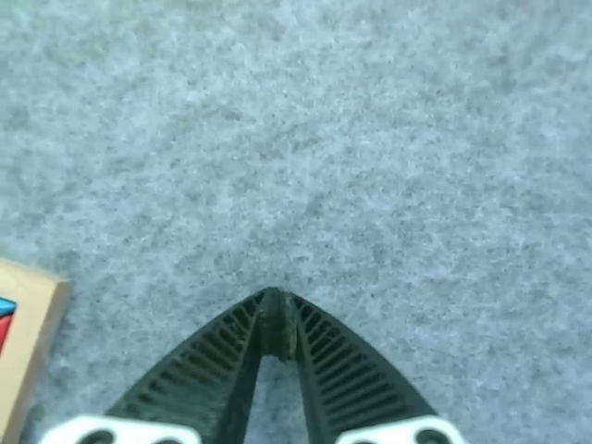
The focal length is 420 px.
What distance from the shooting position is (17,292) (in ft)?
0.405

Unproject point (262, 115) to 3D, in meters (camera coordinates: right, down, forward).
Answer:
(-0.015, -0.035, 0.136)

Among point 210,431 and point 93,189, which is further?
point 93,189

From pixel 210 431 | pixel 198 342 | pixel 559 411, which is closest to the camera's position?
pixel 210 431

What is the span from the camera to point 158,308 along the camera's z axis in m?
0.129

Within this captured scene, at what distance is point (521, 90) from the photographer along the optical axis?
0.134 m

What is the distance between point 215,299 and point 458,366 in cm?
7.6

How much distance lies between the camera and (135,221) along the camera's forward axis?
0.435ft

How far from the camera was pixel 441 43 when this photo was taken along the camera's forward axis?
137 mm

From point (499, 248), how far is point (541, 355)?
3.4 cm

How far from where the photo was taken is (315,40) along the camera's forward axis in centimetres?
13.9

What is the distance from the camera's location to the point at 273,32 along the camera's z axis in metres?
0.140

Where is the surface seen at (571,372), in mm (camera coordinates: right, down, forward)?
(78, 44, 123)

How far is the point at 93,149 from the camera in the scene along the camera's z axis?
0.137 meters

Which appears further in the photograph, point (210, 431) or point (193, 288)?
point (193, 288)

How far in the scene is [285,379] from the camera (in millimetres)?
125

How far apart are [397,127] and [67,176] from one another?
0.355ft

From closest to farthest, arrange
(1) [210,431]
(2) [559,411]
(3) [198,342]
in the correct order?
1. (1) [210,431]
2. (3) [198,342]
3. (2) [559,411]

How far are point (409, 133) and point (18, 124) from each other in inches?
5.07

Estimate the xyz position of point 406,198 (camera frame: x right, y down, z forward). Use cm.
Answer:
(3.1, -0.7, 13.0)

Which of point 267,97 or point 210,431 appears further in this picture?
point 267,97

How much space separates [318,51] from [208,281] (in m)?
0.083

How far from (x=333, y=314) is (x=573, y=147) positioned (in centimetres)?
9.1
